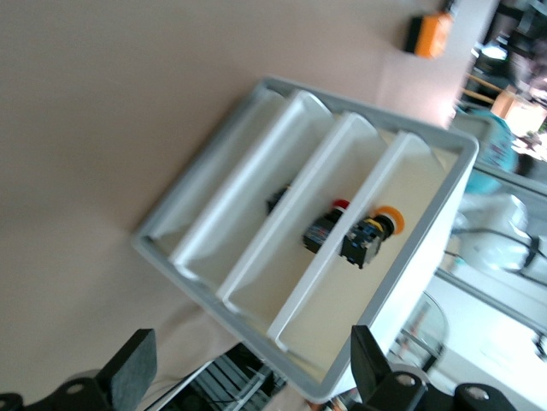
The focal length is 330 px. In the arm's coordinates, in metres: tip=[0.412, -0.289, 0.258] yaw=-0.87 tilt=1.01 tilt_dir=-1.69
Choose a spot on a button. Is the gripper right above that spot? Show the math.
Button: pixel (373, 231)
Going straight down, the gripper lands at: (45, 144)
Error right in the picture ≈ 0.193 m
Error up in the picture ≈ -0.097 m
Picture right, in the arm's axes = (cos(yaw), sin(yaw)) = (cos(-0.87), sin(-0.87)) = (0.645, -0.764)
Picture up, in the arm's axes = (-sin(yaw), cos(yaw)) = (0.764, 0.645)
Move = error right × picture right + error up × picture up = 0.193 × (0.645, -0.764) + (-0.097) × (0.764, 0.645) = (0.050, -0.210) m
New position = tip + move = (0.412, -0.289) + (0.050, -0.210) = (0.462, -0.499) m
Distance to move = √(0.050² + (-0.210)²) = 0.216 m
Lined up (within 0.02 m)? 0.216 ≥ 0.02, so no
